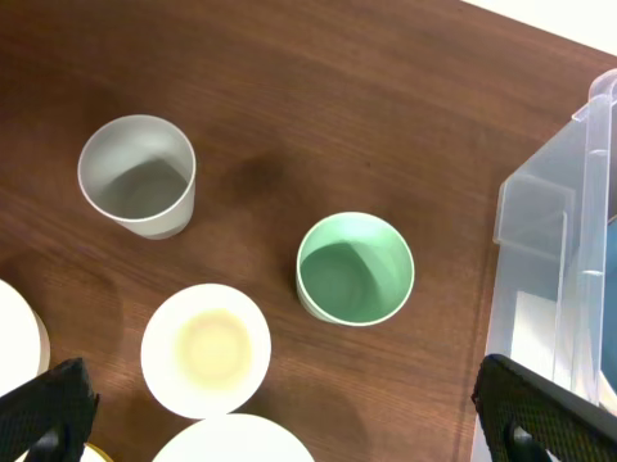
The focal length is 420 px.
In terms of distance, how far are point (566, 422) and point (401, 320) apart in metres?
0.293

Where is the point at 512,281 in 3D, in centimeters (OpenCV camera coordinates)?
(18.2, 4.5, 38.1)

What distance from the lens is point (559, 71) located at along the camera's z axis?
1.534 ft

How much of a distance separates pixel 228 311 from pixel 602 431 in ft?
0.834

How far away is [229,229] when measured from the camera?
0.358 meters

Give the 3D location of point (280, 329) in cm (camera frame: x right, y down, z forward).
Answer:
(-2.3, 8.0, 33.9)

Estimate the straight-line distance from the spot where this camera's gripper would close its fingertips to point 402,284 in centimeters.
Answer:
20.3

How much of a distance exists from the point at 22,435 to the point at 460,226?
37.7 centimetres

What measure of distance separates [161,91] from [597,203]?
13.91 inches

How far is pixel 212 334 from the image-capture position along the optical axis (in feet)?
1.069

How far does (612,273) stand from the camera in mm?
382

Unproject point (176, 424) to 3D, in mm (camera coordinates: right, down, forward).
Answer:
(-99, 145, 307)

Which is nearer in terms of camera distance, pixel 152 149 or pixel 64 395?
pixel 64 395

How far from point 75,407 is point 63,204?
30.8 cm

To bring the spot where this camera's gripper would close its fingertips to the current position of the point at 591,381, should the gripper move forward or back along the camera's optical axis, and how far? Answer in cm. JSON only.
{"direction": "forward", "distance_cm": 9.1}

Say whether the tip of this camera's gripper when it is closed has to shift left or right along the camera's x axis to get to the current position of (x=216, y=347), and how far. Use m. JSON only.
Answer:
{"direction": "left", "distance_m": 0.067}

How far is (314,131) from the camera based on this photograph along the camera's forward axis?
39.9 centimetres

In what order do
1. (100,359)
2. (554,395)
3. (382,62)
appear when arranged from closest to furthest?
(554,395) < (100,359) < (382,62)

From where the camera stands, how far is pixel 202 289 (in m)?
0.257

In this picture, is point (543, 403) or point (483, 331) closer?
point (543, 403)

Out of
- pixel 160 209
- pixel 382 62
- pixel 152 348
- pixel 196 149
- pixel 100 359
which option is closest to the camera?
pixel 152 348

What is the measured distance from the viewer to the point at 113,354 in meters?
0.314

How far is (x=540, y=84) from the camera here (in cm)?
45.8

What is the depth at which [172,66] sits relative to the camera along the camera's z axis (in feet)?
1.309

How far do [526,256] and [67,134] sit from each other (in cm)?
42.9

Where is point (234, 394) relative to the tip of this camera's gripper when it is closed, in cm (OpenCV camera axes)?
(-4.0, 6.7, 16.0)

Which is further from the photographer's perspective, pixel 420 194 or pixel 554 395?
pixel 420 194
